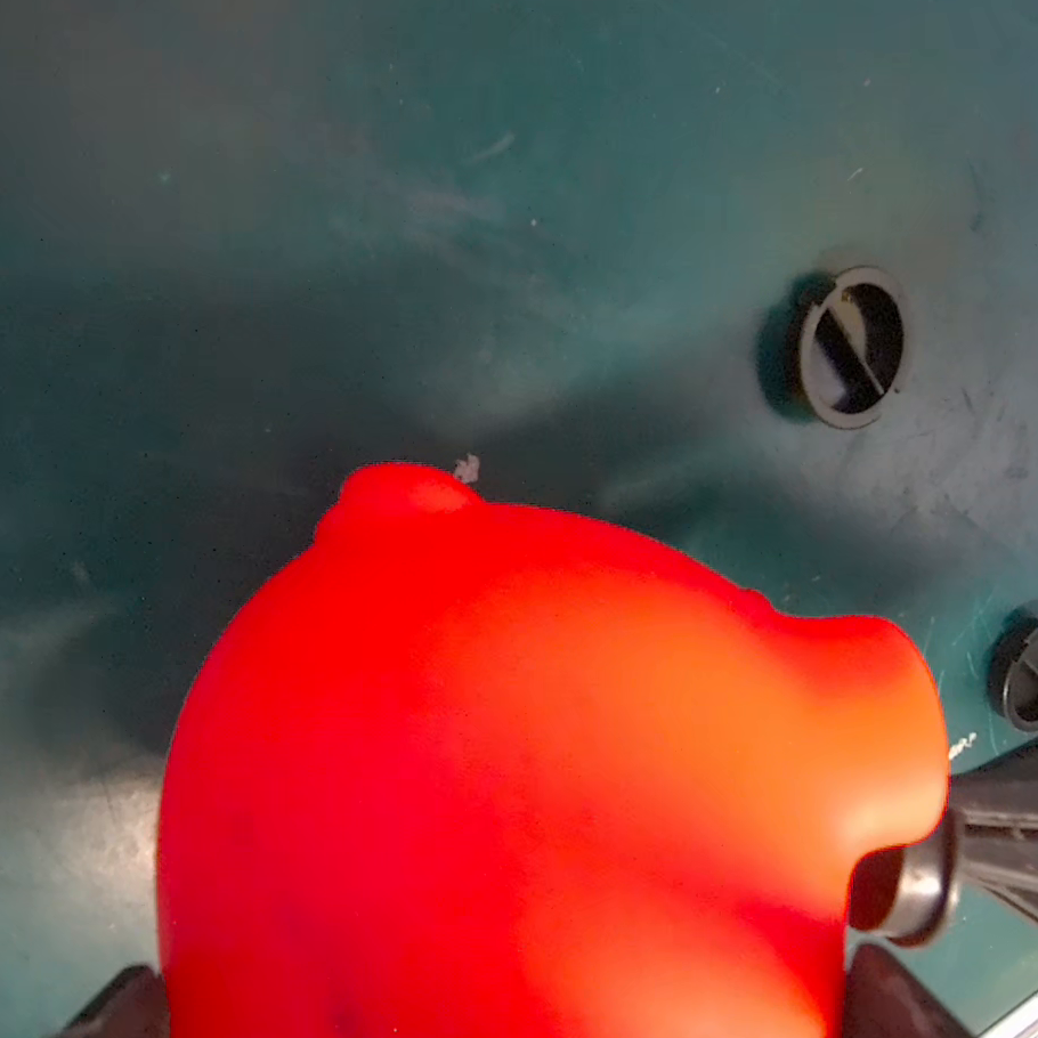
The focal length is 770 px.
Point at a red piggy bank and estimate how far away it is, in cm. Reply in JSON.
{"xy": [535, 784], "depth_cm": 8.7}
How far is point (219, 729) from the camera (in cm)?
9.8
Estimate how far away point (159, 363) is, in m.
0.134
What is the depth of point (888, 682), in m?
0.103
